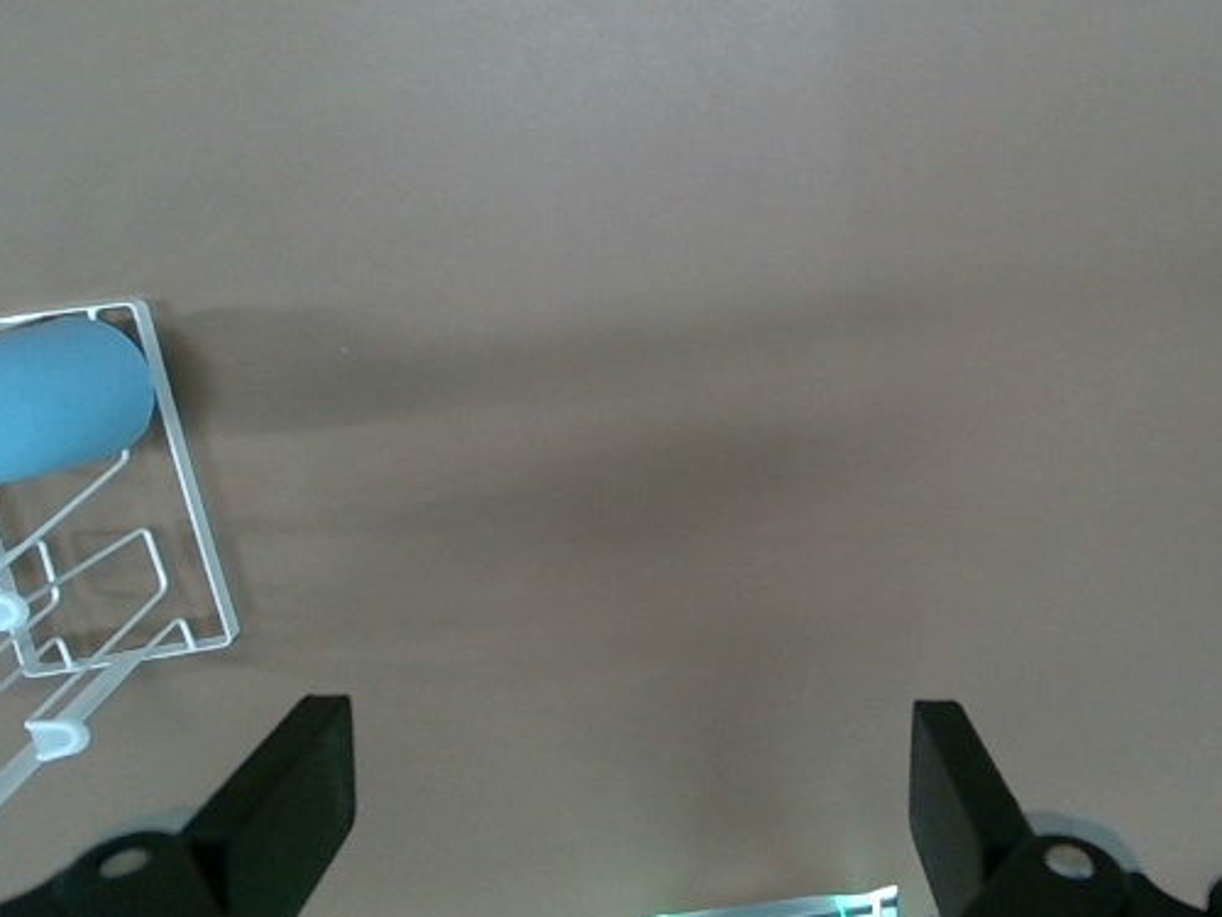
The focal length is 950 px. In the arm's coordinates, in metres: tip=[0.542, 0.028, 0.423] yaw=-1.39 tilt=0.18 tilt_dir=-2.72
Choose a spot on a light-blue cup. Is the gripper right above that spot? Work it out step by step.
Light-blue cup: at (40, 397)
Going straight down, the gripper lands at: (648, 277)
Error right in the image ~ -0.297 m
Error up in the image ~ -0.028 m
Image right, in the arm's axes = (cos(yaw), sin(yaw)) = (cos(-1.39), sin(-1.39)) = (0.180, -0.984)
Image up, in the arm's axes = (-sin(yaw), cos(yaw)) = (0.984, 0.180)
Move = error right * image right + error up * image up = -0.297 * (0.180, -0.984) + (-0.028) * (0.984, 0.180) = (-0.081, 0.287) m
Target = tip + move = (0.542, 0.028) + (-0.081, 0.287) = (0.461, 0.315) m
Length of the move = sqrt((-0.081)**2 + 0.287**2) = 0.298 m
Lined up (within 0.02 m)? 0.298 >= 0.02, so no
